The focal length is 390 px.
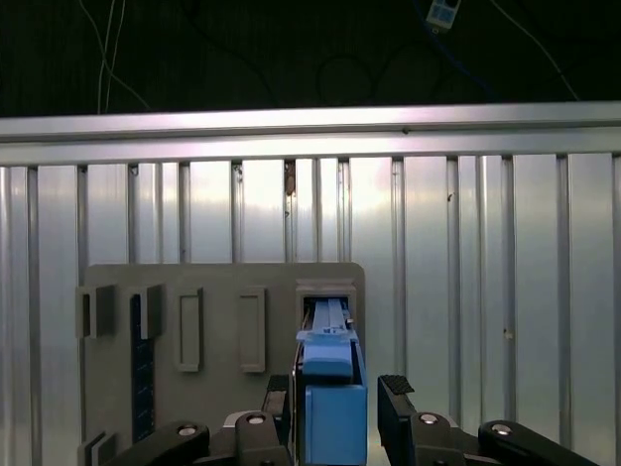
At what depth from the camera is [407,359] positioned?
0.29 m

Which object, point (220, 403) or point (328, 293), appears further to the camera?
point (220, 403)

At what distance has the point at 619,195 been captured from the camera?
11.25 inches

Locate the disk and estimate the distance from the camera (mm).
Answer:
[334, 423], 130 mm

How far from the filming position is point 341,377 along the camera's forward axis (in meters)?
0.13

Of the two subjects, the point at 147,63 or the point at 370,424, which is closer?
the point at 370,424

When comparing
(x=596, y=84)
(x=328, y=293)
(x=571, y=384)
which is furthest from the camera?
(x=596, y=84)

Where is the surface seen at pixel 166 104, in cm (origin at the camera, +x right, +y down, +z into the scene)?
(-41.9, -37.3, 114.2)

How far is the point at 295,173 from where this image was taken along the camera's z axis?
0.30 metres

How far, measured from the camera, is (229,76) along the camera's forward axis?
1134 mm

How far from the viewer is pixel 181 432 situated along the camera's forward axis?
105 millimetres

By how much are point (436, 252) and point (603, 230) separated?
12.2cm

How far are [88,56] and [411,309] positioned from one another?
1.28m

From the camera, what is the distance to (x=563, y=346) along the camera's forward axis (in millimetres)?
284

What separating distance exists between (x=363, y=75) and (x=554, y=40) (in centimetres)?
54.1

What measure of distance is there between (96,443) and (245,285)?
155 mm

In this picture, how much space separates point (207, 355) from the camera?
283mm

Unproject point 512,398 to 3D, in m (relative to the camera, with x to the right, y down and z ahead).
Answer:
(0.149, 0.121, 0.284)
